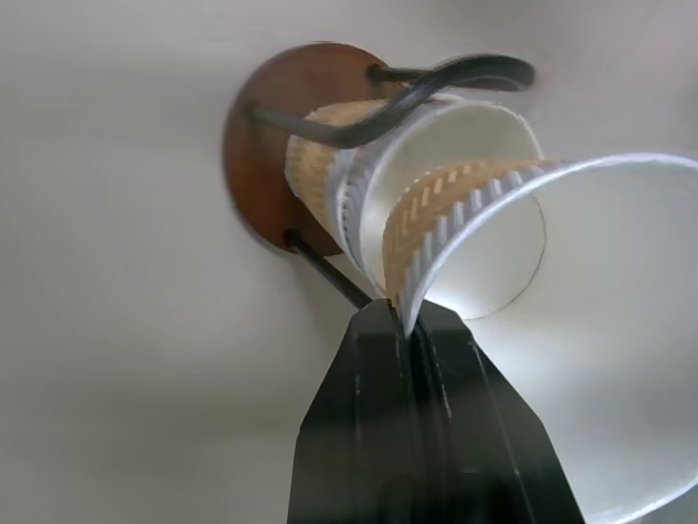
I need to know which is nearer the camera, the spot at (200, 186) or the spot at (569, 361). Answer in a sentence. It looks like the spot at (569, 361) is nearer.
I need to know which is nearer the camera, the spot at (259, 26) or the spot at (439, 313). Answer in a sentence. It looks like the spot at (439, 313) is nearer.
I need to know which is nearer the camera, the spot at (302, 37) or the spot at (612, 132). Answer in a sentence. It looks like the spot at (302, 37) is nearer.
depth of the spot at (201, 282)
Measure in mm. Answer in a sentence. That's 252mm.
